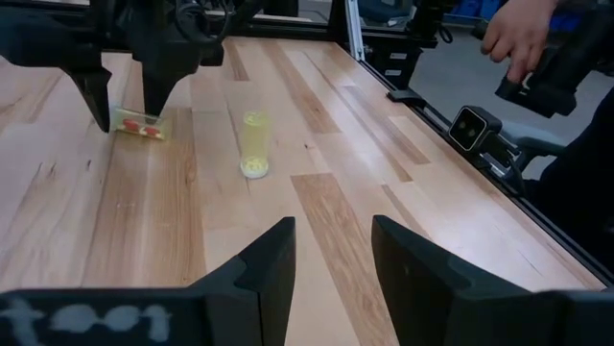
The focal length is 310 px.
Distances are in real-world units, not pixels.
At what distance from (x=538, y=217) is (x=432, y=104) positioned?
2464mm

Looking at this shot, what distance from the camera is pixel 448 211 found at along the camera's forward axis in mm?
307

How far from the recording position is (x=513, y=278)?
0.26 m

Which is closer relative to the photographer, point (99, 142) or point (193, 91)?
point (99, 142)

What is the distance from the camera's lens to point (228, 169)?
305 millimetres

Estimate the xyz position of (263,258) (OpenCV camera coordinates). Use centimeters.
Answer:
(-1.1, 1.9, 7.3)

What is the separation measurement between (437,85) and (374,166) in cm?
294.6

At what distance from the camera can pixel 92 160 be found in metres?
0.29

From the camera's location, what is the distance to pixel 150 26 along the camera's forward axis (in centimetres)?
24.4

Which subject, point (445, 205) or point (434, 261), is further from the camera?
point (445, 205)

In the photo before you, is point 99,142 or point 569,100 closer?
point 99,142

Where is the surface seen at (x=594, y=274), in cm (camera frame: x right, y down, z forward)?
(25.2, 8.7, 27.2)

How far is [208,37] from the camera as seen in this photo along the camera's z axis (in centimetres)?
26.6

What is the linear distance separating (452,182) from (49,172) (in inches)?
15.49

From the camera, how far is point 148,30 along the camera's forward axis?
246 millimetres

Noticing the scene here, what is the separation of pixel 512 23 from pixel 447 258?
512 millimetres

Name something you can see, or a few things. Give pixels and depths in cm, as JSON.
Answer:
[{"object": "bottle", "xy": [141, 125], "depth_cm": 32.2}]

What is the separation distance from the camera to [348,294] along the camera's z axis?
0.22m
